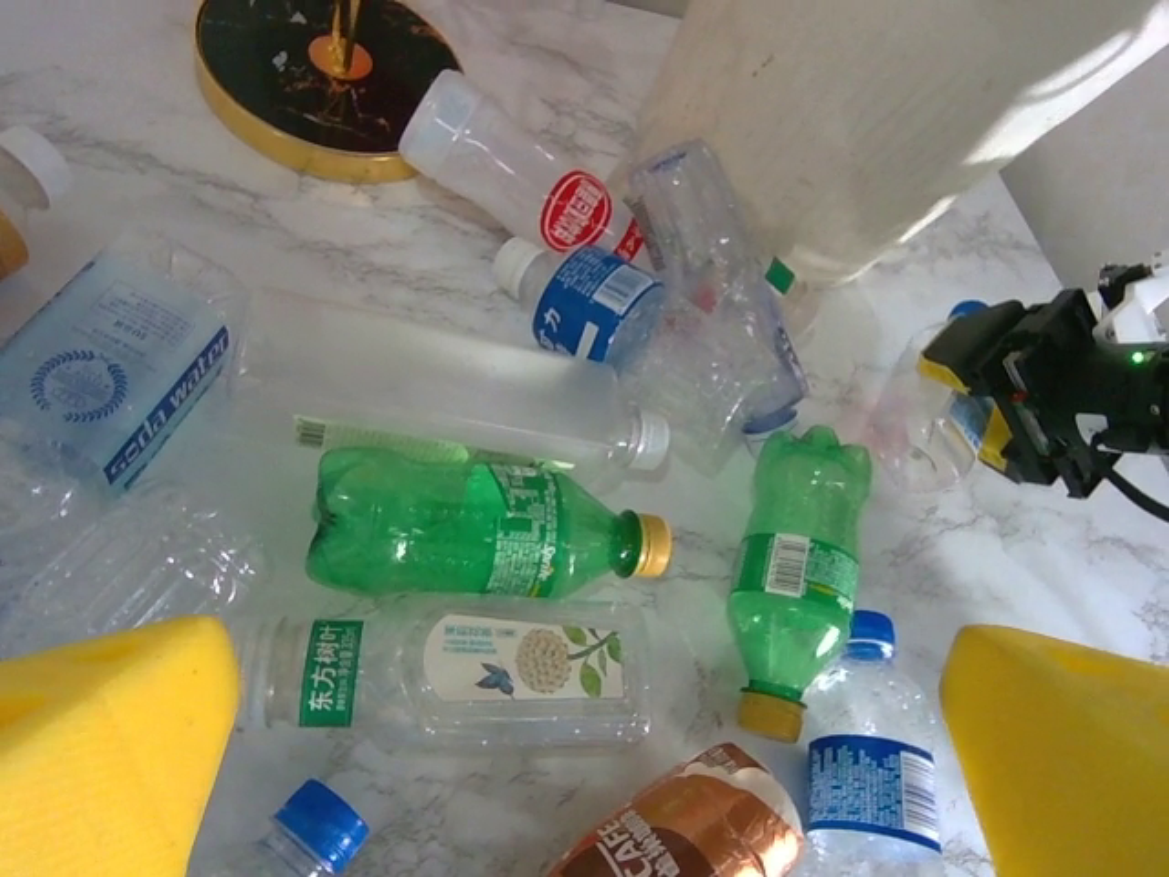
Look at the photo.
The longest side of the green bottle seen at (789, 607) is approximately 6 in.
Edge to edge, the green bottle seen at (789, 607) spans 2 in.
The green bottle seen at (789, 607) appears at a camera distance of 14 in.
